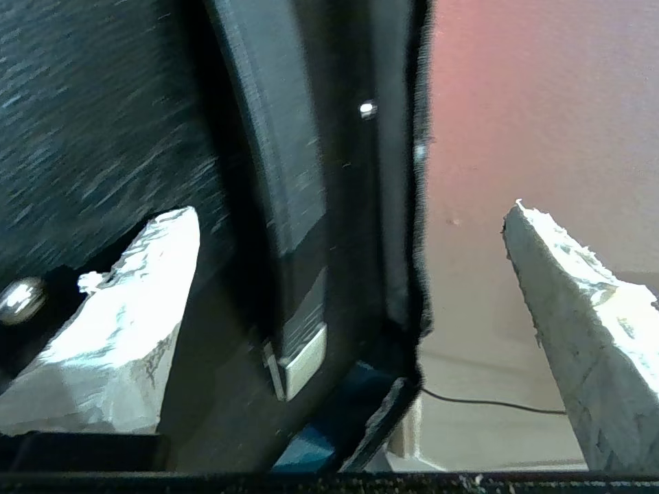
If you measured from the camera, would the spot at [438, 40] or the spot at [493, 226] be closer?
Of the spot at [438, 40] and the spot at [493, 226], the one in front from the camera's view is the spot at [438, 40].
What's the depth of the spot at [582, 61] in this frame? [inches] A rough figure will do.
From where the picture was taken, the spot at [582, 61] is about 12 inches away.
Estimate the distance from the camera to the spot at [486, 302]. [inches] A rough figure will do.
The spot at [486, 302] lies at roughly 19 inches from the camera.
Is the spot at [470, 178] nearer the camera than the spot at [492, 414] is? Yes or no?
yes
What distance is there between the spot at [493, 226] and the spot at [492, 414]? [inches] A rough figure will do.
From the spot at [493, 226] to the spot at [492, 414] it is 11 inches.
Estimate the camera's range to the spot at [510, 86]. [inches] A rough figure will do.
The photo places the spot at [510, 86] at a depth of 14 inches.
